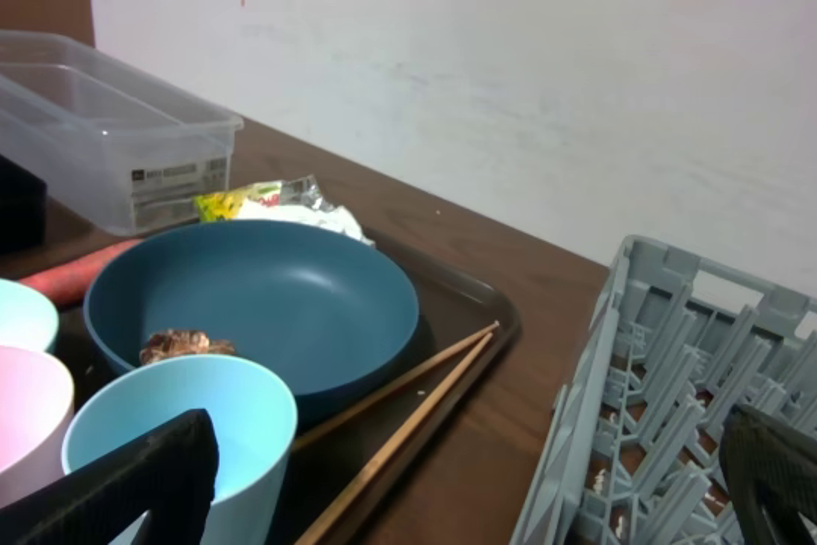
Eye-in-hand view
Query: The carrot at pixel (61,282) lands on which side, left or right, if the image is flipped side-to-side?
Result: right
Query: With focus locked on the carrot at pixel (61,282), does the light-blue cup at pixel (226,385) sit in front of the focus or behind the focus?
Result: in front of the focus
Query: Say the light-blue cup at pixel (226,385) is blown rightward. Does it drift toward the edge or the middle of the image?
Result: the middle
Query: With the photo rotated by two full turns, is the carrot at pixel (61,282) to the right or left of the light-blue cup at pixel (226,385)?
Result: left
Query: If the light-blue cup at pixel (226,385) were picked up and set down right beside the carrot at pixel (61,282), would it have moved mostly away from the camera or toward the camera?
Result: away from the camera
